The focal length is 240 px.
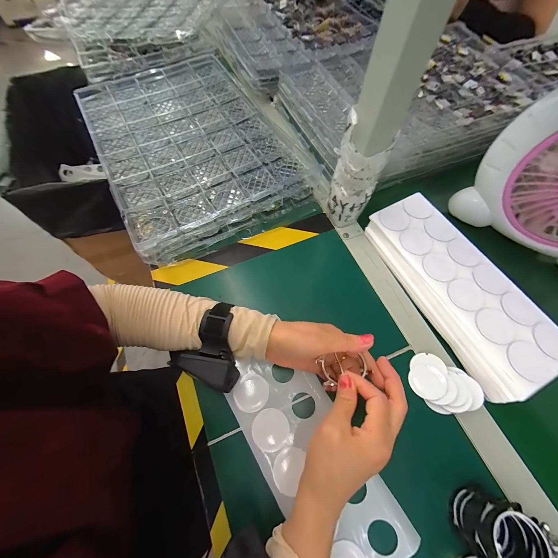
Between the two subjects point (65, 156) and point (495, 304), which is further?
point (65, 156)

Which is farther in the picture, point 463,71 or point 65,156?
point 65,156

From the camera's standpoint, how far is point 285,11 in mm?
588

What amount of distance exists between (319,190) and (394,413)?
34.5 centimetres

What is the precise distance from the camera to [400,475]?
340 mm

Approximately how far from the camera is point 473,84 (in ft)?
1.508

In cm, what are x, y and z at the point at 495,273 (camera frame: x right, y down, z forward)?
(28.6, -0.7, 32.2)

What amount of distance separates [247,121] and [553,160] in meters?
0.476

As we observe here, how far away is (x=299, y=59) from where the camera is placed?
478 mm

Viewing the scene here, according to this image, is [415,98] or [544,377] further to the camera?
[415,98]

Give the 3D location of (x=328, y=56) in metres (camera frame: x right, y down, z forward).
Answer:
(0.100, -0.452, 0.494)

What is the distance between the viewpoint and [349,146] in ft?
0.985

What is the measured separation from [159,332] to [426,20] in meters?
0.377

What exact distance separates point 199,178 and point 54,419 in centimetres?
35.3

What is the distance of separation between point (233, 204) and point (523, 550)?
0.485 metres

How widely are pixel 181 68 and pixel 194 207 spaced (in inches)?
15.48

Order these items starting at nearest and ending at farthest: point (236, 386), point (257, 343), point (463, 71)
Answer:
point (257, 343) → point (236, 386) → point (463, 71)

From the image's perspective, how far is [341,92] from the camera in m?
0.453

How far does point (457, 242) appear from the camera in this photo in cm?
34.3

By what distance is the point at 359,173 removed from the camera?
0.304 meters

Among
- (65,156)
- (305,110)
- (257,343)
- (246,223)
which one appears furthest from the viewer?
(65,156)

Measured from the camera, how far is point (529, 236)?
377 millimetres

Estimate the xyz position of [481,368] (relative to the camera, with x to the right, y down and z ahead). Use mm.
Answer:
(243, 107, 292)
